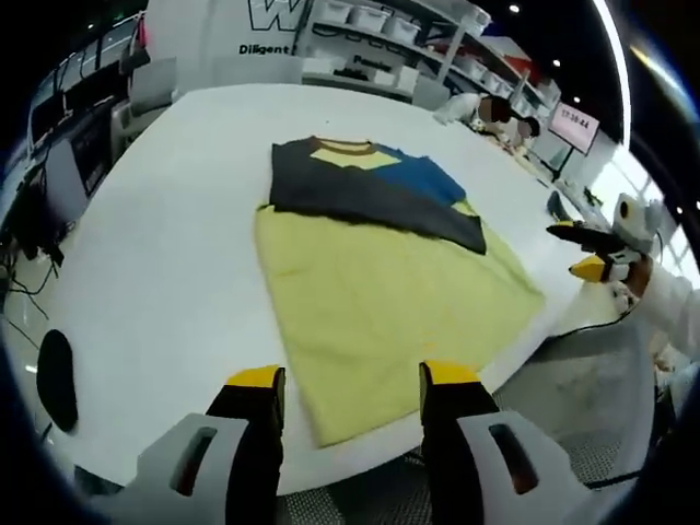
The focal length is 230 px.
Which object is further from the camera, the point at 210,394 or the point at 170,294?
the point at 170,294

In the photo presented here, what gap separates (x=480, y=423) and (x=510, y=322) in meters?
0.280

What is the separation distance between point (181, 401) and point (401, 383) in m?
0.189

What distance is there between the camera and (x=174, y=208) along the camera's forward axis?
0.283m

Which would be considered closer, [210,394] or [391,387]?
[210,394]

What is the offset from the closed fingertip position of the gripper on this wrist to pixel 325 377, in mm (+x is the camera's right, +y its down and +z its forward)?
(-22, 44, 48)

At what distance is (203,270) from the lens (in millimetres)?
226

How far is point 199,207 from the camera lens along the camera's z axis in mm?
297

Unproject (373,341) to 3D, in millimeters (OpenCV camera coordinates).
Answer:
(17, 75, 209)

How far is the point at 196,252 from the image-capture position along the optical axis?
0.243 m

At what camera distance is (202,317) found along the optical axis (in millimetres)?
183

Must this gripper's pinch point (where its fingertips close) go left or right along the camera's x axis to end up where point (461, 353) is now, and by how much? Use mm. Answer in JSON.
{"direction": "right", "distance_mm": 114}

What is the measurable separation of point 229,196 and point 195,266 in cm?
14.7

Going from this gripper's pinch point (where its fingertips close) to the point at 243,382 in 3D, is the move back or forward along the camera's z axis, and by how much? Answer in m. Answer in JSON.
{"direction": "back", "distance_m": 0.045}

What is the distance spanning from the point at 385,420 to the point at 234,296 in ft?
0.598

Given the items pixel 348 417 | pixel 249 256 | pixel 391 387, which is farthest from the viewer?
pixel 249 256

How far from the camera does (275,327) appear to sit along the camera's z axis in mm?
198

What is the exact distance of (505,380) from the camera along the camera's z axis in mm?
193

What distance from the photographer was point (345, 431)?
14.1 cm

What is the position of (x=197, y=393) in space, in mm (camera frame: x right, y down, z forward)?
(-125, 104, 130)

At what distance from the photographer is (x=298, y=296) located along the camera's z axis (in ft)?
0.753

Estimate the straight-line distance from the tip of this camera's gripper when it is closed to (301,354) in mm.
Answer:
79

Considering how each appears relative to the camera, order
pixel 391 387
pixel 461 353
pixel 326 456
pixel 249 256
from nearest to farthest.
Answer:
pixel 326 456 < pixel 391 387 < pixel 461 353 < pixel 249 256

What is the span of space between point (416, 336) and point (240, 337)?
17.0 cm

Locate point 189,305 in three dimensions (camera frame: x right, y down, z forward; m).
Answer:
(-0.167, 0.044, 0.188)

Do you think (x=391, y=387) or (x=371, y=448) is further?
(x=391, y=387)

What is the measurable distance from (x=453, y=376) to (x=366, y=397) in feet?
0.358
